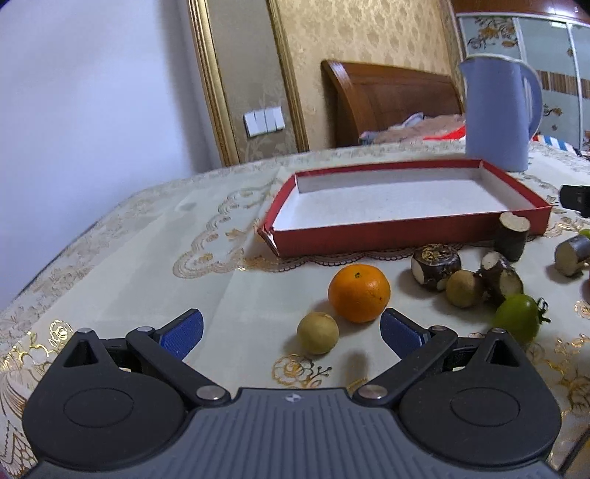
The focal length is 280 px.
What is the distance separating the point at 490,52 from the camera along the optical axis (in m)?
2.082

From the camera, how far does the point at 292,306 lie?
0.212 m

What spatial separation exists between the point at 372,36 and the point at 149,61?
131.6 cm

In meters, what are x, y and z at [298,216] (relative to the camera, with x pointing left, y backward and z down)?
(-0.008, -0.353, -0.037)

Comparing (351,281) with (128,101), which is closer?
(351,281)

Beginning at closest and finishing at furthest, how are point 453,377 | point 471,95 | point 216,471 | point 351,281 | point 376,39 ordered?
point 216,471 < point 453,377 < point 351,281 < point 471,95 < point 376,39

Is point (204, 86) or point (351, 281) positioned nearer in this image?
point (351, 281)

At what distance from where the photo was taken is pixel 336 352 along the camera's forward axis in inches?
6.45

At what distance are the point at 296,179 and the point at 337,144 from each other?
102.2cm

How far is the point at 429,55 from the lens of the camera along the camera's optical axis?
173.3cm

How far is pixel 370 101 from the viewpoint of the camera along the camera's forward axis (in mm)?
1260

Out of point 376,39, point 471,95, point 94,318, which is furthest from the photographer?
point 376,39

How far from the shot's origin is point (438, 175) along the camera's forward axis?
1.233 feet

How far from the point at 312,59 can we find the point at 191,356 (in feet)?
4.405

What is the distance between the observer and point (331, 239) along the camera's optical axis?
0.822 feet

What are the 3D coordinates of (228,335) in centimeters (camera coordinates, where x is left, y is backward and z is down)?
(4.7, -19.3, 6.7)

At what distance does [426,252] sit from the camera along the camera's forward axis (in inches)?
8.02

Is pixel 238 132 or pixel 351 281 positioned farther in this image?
pixel 238 132

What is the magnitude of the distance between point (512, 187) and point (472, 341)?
320 millimetres

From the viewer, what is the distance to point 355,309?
0.173 m

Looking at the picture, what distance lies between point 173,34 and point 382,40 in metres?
1.327

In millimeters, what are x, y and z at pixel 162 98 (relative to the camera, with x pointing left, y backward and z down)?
(461, -806, -524)

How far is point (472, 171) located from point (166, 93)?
37.93 inches
